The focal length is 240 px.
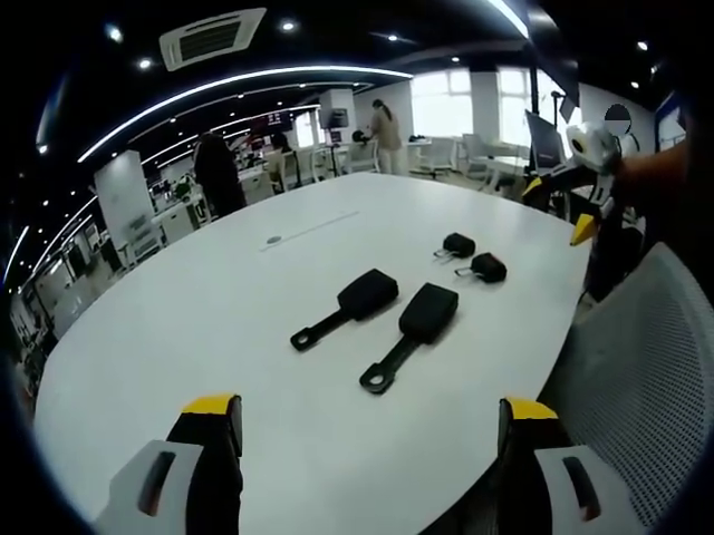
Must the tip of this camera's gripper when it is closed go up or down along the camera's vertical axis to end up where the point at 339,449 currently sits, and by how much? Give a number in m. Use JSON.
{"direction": "down", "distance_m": 0.088}

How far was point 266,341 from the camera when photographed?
28.8cm

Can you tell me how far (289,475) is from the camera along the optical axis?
0.507ft

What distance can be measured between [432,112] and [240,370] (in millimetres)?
5399

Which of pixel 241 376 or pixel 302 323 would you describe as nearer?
pixel 241 376

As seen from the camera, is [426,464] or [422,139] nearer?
[426,464]

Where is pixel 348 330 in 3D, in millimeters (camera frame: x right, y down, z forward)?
(-24, 55, 293)

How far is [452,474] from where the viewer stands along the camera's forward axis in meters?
0.145

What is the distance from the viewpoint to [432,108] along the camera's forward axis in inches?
149.62

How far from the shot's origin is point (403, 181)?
88.0cm

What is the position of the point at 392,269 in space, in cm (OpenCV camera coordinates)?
(4.0, -2.8, 38.8)

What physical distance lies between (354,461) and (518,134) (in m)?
4.642

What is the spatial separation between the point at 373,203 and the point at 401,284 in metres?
0.401

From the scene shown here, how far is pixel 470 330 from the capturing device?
26.9 cm

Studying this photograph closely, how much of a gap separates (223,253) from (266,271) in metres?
0.212

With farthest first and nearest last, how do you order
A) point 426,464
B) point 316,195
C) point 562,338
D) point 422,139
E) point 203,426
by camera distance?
point 422,139, point 316,195, point 562,338, point 426,464, point 203,426

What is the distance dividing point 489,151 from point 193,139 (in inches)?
263.28

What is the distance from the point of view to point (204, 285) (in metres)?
0.418

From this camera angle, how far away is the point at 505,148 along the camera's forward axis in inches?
123.67

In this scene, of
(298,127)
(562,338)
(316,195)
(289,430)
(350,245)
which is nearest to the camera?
(289,430)

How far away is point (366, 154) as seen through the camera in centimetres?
311.0

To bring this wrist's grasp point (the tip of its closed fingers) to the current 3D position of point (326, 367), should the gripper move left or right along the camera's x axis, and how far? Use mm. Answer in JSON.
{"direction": "left", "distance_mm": 50}

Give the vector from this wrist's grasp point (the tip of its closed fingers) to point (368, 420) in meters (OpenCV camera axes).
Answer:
(-0.003, 0.068, 0.083)

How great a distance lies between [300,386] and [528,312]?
0.307m

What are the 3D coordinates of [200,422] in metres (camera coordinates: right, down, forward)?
(-0.068, 0.055, 0.066)

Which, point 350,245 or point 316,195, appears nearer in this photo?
point 350,245

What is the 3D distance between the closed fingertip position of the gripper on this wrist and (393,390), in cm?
11.7
